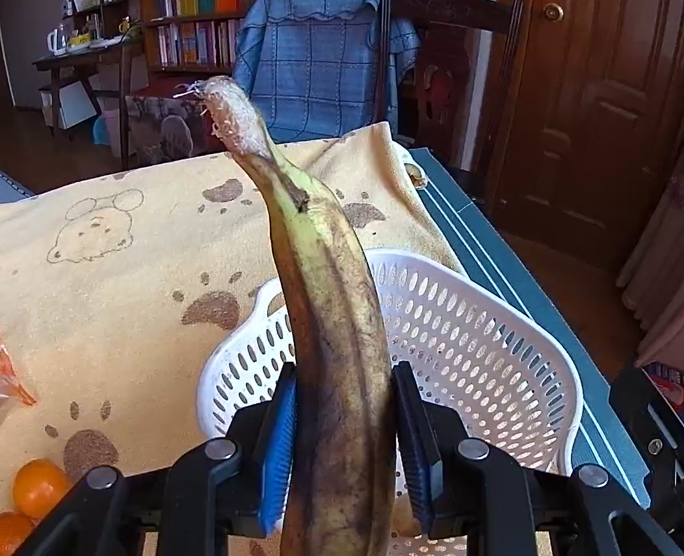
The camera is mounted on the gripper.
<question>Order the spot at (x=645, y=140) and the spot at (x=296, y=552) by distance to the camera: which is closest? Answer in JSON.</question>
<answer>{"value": "spot at (x=296, y=552)"}</answer>
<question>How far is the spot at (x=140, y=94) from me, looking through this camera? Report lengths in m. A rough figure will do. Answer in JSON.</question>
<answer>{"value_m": 1.48}</answer>
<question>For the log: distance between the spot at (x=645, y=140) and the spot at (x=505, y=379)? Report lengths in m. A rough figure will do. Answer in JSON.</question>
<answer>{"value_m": 1.42}</answer>
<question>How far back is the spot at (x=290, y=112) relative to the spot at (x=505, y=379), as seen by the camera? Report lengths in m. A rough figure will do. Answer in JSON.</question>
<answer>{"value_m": 1.07}</answer>
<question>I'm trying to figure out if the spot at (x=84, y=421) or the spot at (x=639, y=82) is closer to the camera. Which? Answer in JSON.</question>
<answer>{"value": "spot at (x=84, y=421)"}</answer>
